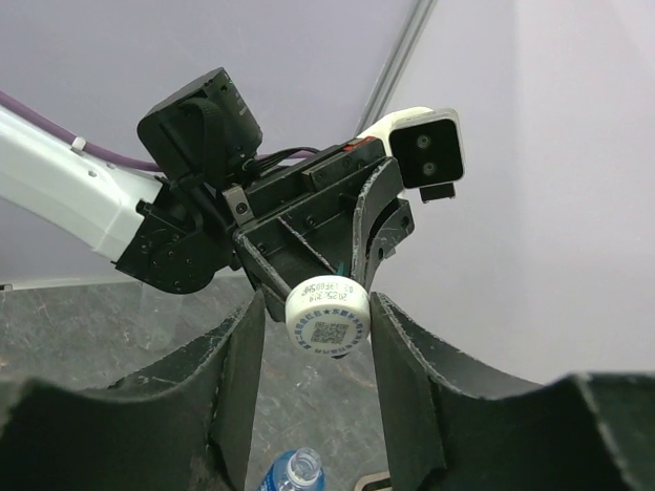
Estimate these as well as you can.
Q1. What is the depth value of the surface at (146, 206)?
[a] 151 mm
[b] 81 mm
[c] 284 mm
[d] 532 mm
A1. [c] 284 mm

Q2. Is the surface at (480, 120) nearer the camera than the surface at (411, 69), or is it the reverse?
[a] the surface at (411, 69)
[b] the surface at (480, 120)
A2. [b] the surface at (480, 120)

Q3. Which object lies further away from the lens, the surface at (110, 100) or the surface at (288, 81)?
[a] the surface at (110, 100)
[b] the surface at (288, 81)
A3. [b] the surface at (288, 81)

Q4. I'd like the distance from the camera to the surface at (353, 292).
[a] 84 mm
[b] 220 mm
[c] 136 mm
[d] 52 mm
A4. [c] 136 mm

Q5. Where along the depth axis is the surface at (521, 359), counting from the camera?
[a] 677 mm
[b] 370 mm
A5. [a] 677 mm

